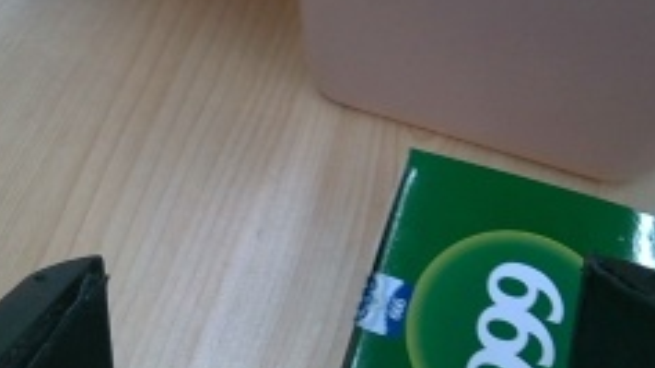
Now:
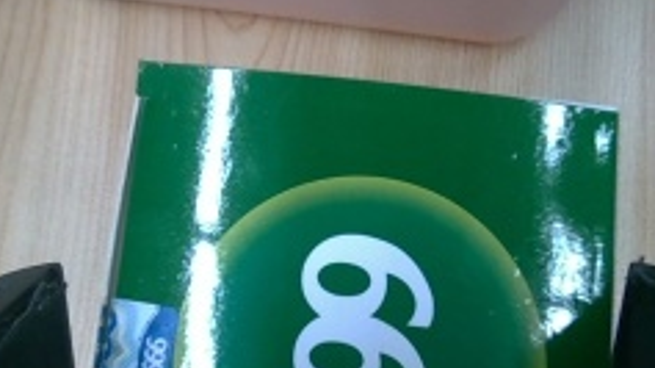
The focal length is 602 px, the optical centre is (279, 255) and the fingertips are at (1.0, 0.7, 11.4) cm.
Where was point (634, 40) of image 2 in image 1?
out of view
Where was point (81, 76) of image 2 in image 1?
[307, 149]
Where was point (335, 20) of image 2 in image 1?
[492, 145]
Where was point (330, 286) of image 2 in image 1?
[503, 289]
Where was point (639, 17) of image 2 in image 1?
out of view
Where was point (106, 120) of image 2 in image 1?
[320, 180]
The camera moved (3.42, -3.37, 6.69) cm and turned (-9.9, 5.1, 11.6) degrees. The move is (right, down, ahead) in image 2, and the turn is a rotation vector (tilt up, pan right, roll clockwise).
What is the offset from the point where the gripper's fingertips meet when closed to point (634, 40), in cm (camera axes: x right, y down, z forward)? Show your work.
Match in image 1: out of view, so can't triangulate
Depth: about 17.9 cm
Right of the camera: about 10.7 cm
Down from the camera: about -6.5 cm
Offset = (right, down, depth) - fingertips = (10.7, -6.5, 17.9) - (1.0, 0.7, 11.4) = (9.7, -7.2, 6.5) cm
Between the fingers? no
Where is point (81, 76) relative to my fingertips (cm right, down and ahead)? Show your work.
Match in image 1: (307, 149)
Lens distortion: small
Without the rotation = (307, 149) rotated by (9.9, -5.1, -11.6) degrees = (220, 40)
Disparity in x = 220 - 81 = 139 px
Pixels from centre = 220 - 279 = -59 px
Depth = (focal length * move right - pixels from centre * move ahead) / disparity = (602 * 3.42 - (-59) * 6.69) / 139 = (2058.84 - (-394.71)) / 139 = 2453.55 / 139 = 17.7 cm
Right of the camera = (x - centre x) * depth / focal length = (81 - 279) * 17.7 / 602 = -5.8 cm
Down from the camera = (y - centre y) * depth / focal length = (76 - 255) * 17.7 / 602 = -5.3 cm
Offset = (right, down, depth) - fingertips = (-5.8, -5.3, 17.7) - (1.0, 0.7, 11.4) = (-6.8, -6.0, 6.3) cm
Between the fingers? no
